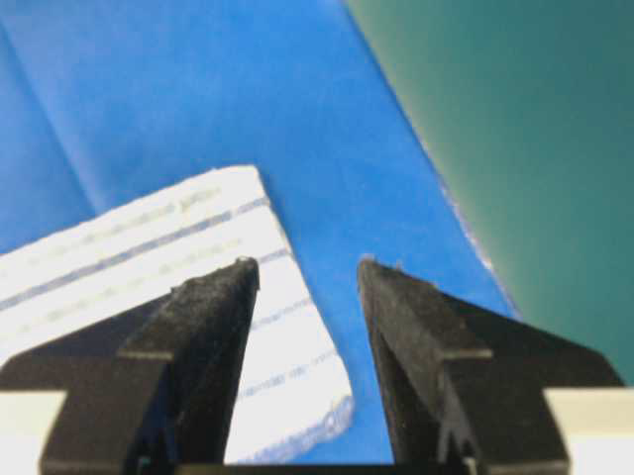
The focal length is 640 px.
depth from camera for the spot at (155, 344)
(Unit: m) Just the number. 0.093
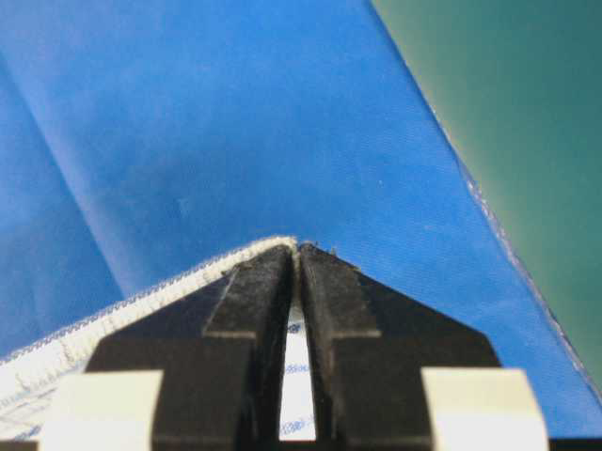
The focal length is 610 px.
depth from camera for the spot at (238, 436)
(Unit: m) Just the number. 0.080
